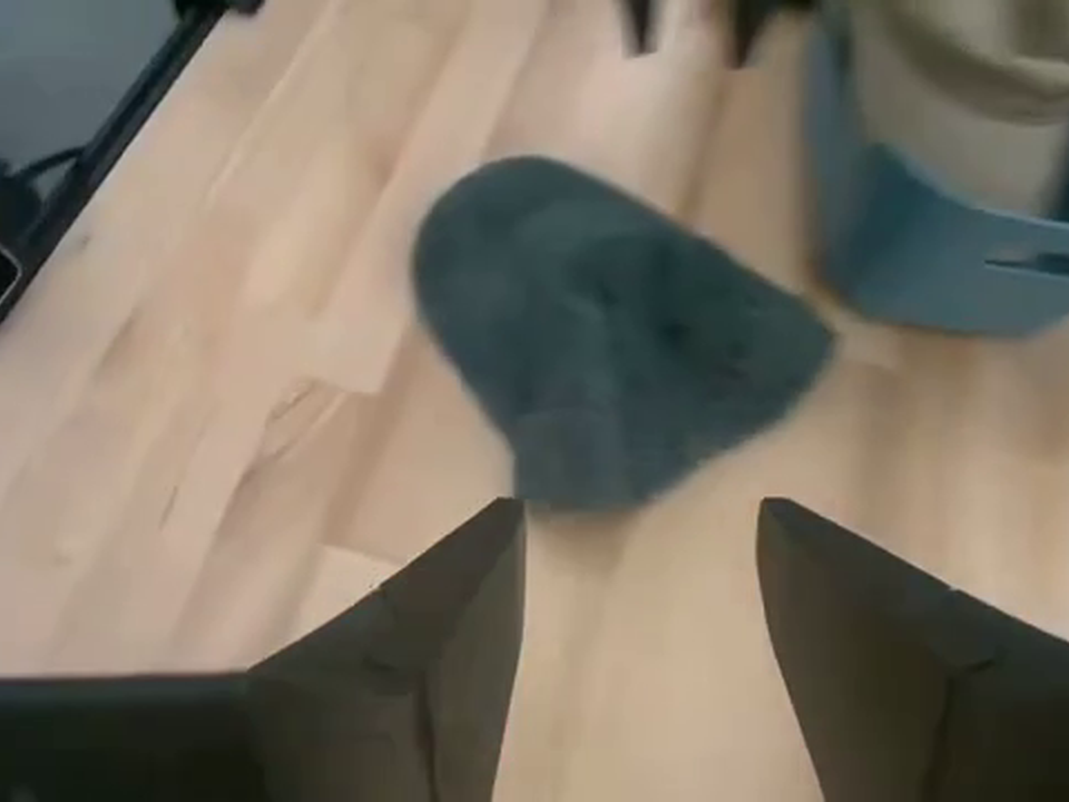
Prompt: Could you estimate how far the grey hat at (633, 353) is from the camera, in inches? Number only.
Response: 13.6

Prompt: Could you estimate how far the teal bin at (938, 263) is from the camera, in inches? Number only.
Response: 14.4

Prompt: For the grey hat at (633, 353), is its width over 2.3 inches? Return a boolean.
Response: true

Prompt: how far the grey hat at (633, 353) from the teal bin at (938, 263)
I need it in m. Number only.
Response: 0.165

